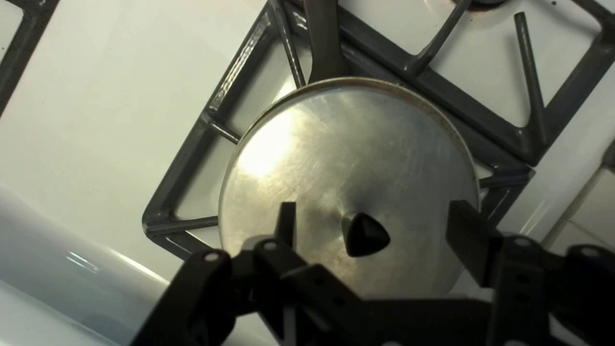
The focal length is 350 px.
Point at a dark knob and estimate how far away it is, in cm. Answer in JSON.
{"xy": [367, 235], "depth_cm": 17.3}
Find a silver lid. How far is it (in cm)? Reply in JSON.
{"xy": [365, 144], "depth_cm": 19.9}
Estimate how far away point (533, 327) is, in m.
0.07
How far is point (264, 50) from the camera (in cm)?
29.2
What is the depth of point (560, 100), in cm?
29.8
